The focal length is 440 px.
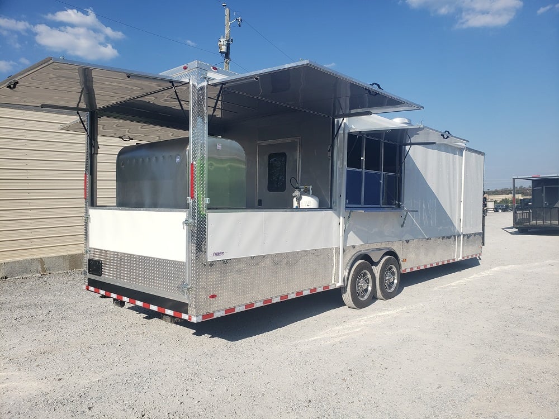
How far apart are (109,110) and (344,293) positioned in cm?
420

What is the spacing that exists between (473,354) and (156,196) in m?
4.07

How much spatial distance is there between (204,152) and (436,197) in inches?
229

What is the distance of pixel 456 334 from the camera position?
18.1ft

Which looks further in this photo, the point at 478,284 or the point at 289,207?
the point at 478,284

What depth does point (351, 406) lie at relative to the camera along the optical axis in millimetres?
3561

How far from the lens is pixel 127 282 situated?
5.23 meters

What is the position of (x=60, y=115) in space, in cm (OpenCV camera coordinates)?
(-455, -194, 910)

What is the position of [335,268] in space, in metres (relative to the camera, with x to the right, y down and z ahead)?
(0.80, 0.84, 6.23)

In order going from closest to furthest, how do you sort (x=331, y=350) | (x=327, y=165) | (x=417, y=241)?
(x=331, y=350), (x=327, y=165), (x=417, y=241)

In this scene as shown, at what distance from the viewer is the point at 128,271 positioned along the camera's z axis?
17.1 feet

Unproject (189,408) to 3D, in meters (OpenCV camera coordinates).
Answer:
(-0.71, 1.58, 3.48)

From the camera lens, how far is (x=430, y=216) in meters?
8.56

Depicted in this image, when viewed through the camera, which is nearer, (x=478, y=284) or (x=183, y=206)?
(x=183, y=206)

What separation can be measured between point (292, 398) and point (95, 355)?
88.7 inches

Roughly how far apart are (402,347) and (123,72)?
163 inches

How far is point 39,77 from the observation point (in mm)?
4273

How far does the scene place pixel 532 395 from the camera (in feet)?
12.6

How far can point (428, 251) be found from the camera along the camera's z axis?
27.9 feet

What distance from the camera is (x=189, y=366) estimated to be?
4340 mm

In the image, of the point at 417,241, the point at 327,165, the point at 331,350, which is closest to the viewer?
the point at 331,350

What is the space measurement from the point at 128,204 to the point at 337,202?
2.85 metres

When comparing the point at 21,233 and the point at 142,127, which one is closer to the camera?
the point at 142,127
